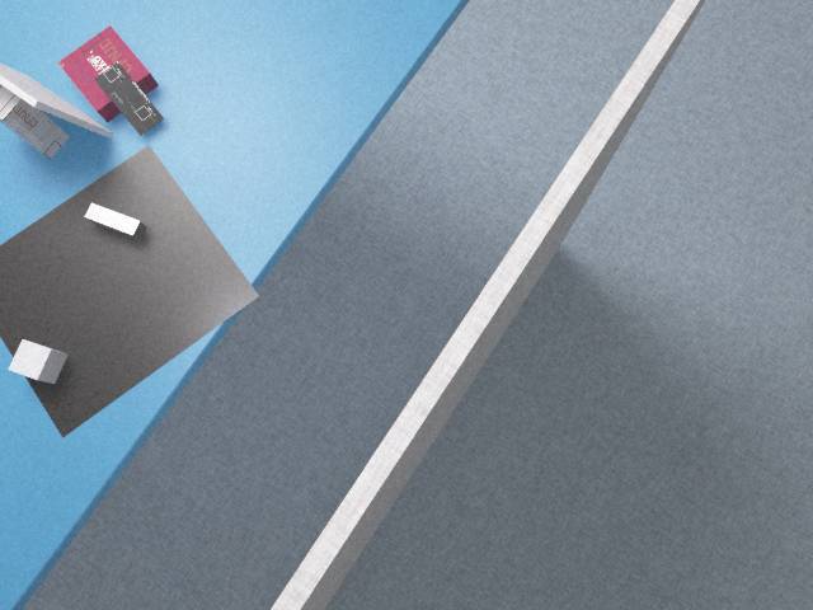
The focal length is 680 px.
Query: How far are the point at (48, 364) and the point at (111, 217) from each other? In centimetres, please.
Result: 22 centimetres.
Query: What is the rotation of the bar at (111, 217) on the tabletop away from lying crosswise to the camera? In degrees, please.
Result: 21°.
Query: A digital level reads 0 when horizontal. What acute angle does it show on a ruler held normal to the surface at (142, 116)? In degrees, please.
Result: 56°.
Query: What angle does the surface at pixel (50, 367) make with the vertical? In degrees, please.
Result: 1°.
